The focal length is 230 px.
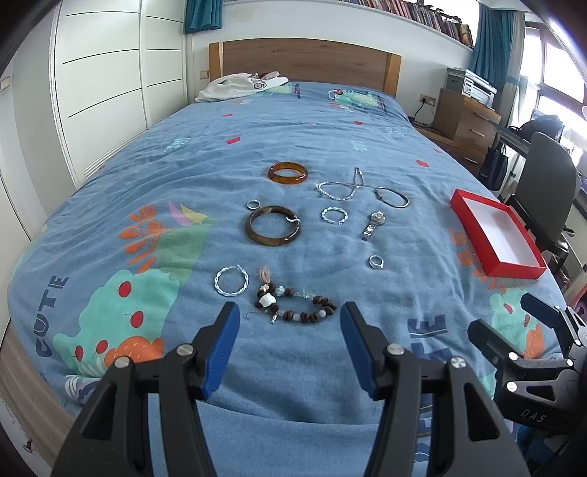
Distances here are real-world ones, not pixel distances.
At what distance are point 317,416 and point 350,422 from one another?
32 mm

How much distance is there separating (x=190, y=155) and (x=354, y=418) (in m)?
0.581

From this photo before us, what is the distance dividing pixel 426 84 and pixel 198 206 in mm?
2167

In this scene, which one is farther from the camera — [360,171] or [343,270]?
[360,171]

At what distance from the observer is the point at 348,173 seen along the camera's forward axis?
0.440 meters

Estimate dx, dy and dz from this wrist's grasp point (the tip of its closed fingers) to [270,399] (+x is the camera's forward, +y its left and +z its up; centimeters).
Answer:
(3.7, 1.8, -10.1)

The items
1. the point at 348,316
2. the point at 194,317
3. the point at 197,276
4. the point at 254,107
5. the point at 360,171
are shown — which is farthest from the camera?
the point at 254,107

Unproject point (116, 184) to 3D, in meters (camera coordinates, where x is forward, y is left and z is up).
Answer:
(0.418, 0.431, 0.154)

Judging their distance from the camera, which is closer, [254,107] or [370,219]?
[370,219]

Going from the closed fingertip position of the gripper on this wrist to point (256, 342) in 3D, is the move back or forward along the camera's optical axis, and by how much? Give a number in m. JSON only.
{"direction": "forward", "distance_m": 0.073}

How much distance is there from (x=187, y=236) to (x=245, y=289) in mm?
124

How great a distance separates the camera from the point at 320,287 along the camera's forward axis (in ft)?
0.835

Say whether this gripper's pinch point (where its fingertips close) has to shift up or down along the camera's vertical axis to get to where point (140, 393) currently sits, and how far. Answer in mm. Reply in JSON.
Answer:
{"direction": "down", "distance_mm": 20}

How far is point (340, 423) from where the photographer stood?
0.511 feet

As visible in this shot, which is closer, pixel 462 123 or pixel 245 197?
pixel 245 197

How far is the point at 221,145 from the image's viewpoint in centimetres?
51.3

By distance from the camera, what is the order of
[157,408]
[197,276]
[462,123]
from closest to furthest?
[157,408] → [197,276] → [462,123]

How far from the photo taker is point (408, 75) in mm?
1310

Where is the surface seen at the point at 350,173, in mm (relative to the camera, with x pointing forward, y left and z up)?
(438, -123, 152)

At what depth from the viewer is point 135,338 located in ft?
0.632

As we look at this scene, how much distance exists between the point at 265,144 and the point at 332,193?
0.833 feet

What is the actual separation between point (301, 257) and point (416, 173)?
1.381 feet

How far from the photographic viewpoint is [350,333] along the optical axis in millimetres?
100

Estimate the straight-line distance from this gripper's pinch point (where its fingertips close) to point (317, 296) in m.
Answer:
0.116

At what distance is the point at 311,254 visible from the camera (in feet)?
0.943

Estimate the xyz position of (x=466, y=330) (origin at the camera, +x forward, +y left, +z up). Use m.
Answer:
(0.205, -0.221, -0.104)

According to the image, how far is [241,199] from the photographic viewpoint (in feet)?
1.174
